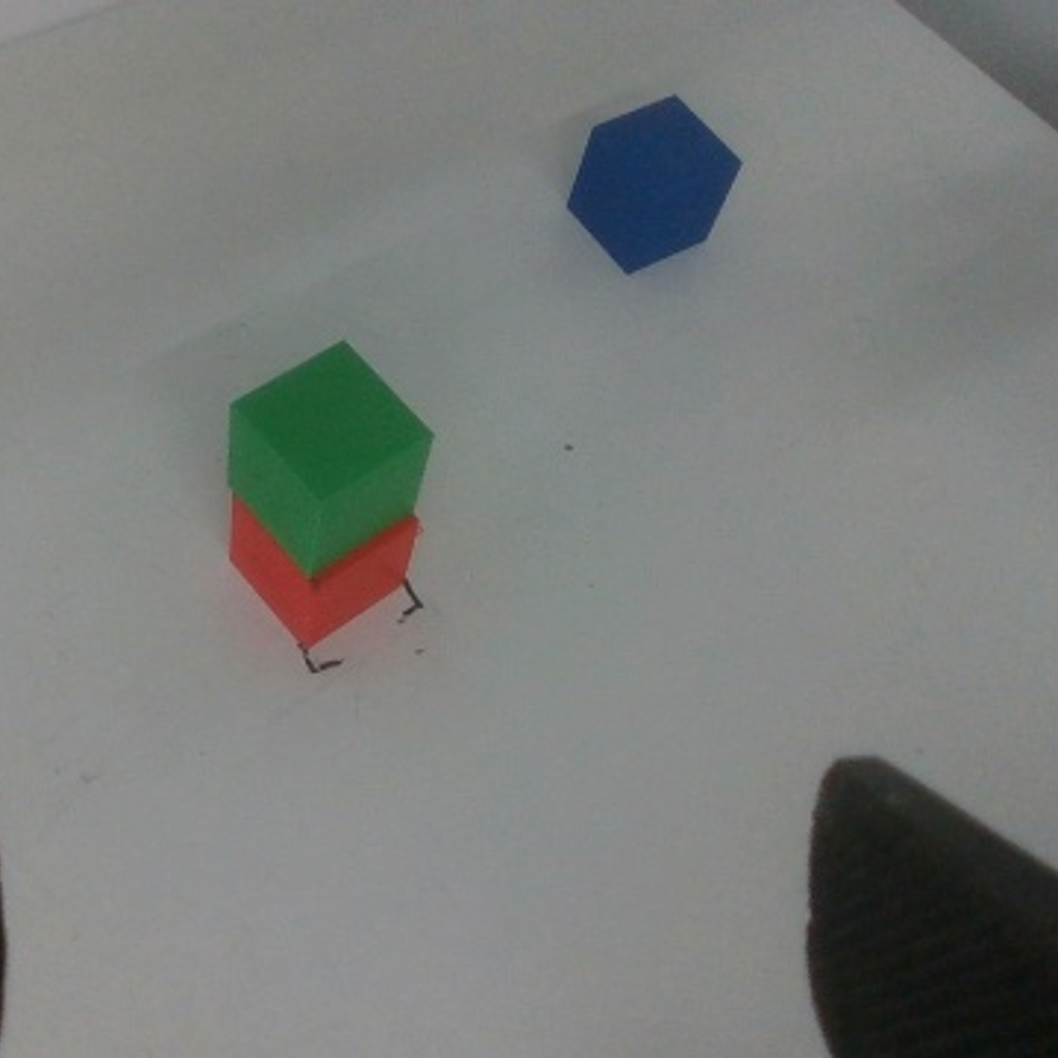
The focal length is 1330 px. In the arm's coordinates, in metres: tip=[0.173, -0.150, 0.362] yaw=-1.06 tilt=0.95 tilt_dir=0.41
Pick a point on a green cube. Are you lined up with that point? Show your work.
Green cube: pixel (333, 451)
Going straight down, the gripper lands: below the picture
Offset right in the picture ≈ 0.018 m
Offset up in the picture ≈ 0.214 m
Picture right, in the arm's axes = (cos(yaw), sin(yaw)) = (cos(-1.06), sin(-1.06)) = (0.489, -0.872)
Picture up, in the arm's axes = (-sin(yaw), cos(yaw)) = (0.872, 0.489)
Move = offset right · picture right + offset up · picture up = 0.018 · (0.489, -0.872) + 0.214 · (0.872, 0.489) = (0.195, 0.089) m
Target = tip + move = (0.173, -0.150) + (0.195, 0.089) = (0.368, -0.061) m
Length of the move = √(0.195² + 0.089²) = 0.214 m
Lined up (within 0.02 m)? 0.214 ≥ 0.02, so no
